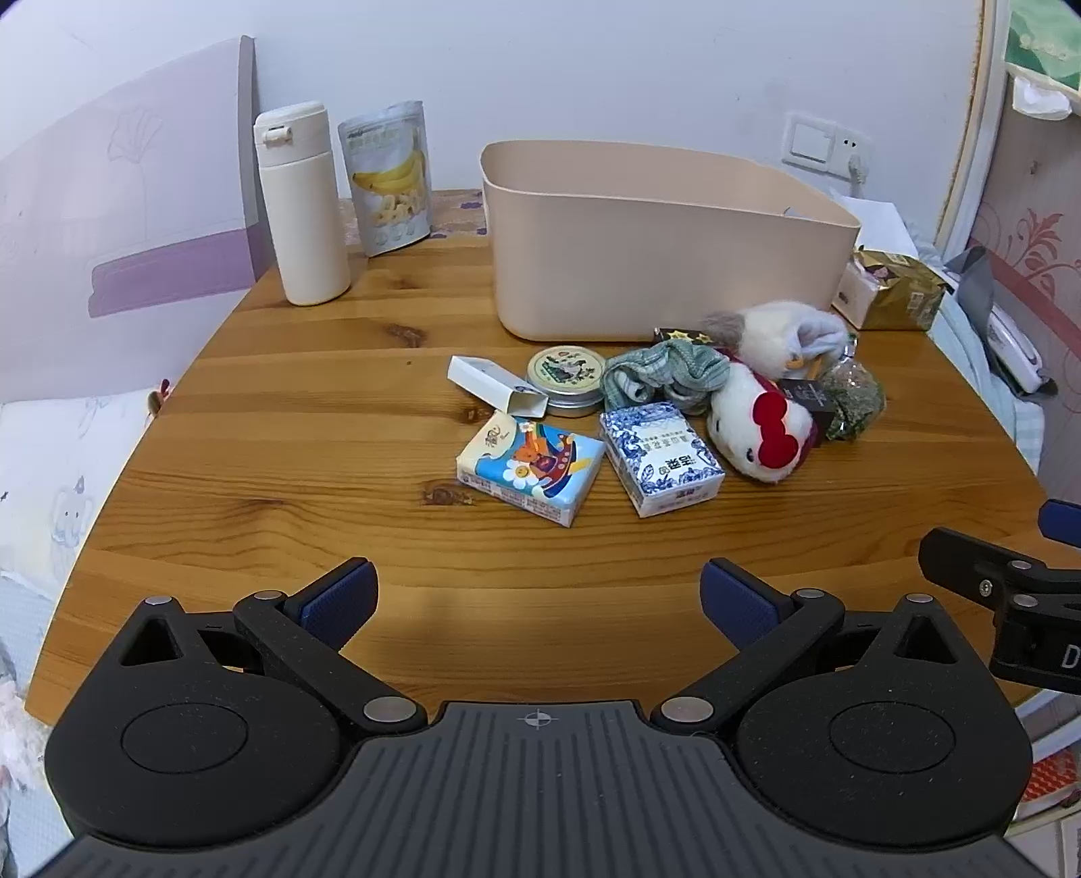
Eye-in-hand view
What is the longest dimension of the green cloth?
Maybe 6.9 cm.
The cartoon tissue pack at <530, 470> — how wide is it in reality?
Around 6.5 cm, I'd say.
Which of the blue-and-white tissue pack at <661, 457> and the banana-chip pouch is at the front, depth-wise?
The blue-and-white tissue pack, by the look of it.
Estimate how far from the lens the cartoon tissue pack at <530, 470> is.
Looks like 24.6 cm.
Say which is nearer to the lens: the red-and-white plush or the beige bin.
Closer: the red-and-white plush
Estimate how far from the lens the white flask is.
About 34.3 cm from the camera.
